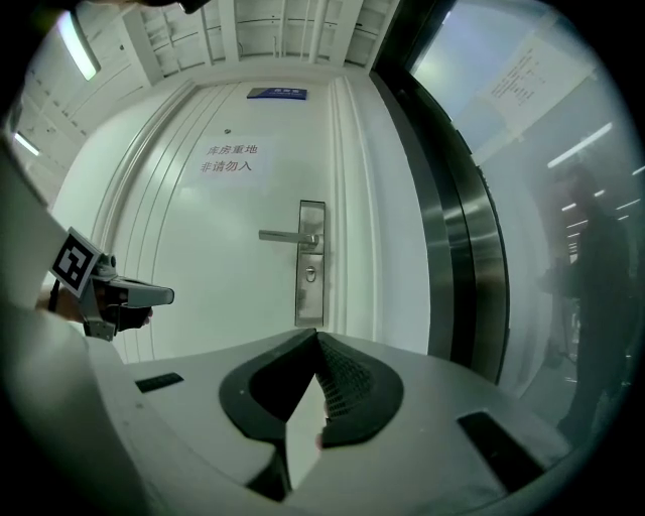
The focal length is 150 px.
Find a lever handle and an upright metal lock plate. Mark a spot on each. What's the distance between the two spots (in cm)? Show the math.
Lever handle: pixel (284, 237), depth ≈ 31.9 cm
Upright metal lock plate: pixel (310, 303), depth ≈ 35.7 cm
Gap across the image ≈ 16.5 cm
Depth gap = 35.7 - 31.9 = 3.8 cm
Distance = √(gap across the image² + depth gap²) = √(16.5² + 3.8²) = 16.9 cm
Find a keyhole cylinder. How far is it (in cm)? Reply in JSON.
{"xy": [309, 275], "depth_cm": 36.9}
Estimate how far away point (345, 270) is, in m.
0.357
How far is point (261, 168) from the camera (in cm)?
41.4
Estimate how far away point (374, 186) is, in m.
0.395
